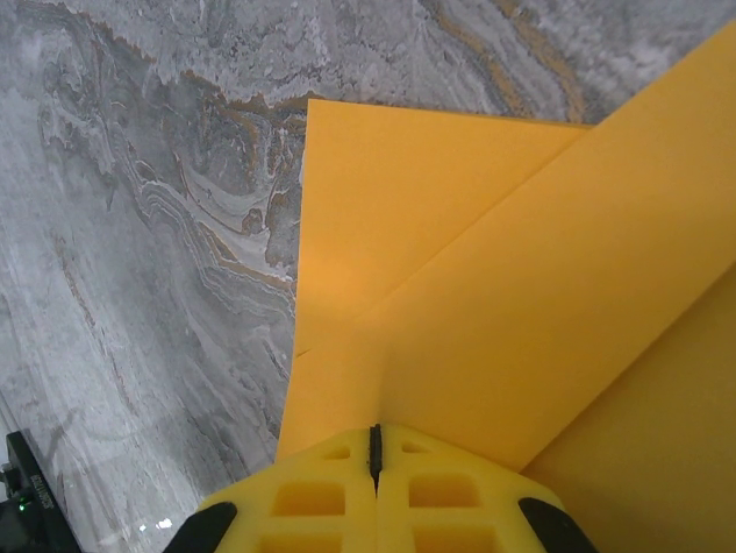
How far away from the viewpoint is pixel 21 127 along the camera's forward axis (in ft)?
0.861

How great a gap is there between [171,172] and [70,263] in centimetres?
13.1

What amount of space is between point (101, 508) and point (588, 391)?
29.5 centimetres

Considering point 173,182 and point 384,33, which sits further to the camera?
point 173,182

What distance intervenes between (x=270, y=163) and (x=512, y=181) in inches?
2.42

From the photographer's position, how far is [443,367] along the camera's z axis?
0.084m

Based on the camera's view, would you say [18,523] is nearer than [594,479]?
No

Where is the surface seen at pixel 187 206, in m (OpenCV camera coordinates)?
(-0.055, -0.022, 0.140)

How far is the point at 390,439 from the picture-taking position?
8.3cm

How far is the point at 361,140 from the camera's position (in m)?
0.087

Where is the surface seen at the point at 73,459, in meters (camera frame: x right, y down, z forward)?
(-0.191, 0.118, 0.293)

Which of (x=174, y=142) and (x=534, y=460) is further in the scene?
(x=174, y=142)

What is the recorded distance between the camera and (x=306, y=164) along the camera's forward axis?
0.325 feet

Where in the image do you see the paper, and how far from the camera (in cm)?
(486,277), 7.6 cm

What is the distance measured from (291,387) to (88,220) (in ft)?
0.493

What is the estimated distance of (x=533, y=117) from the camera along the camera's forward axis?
0.216ft

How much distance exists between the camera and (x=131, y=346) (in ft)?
0.623

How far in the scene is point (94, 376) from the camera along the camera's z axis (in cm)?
23.4
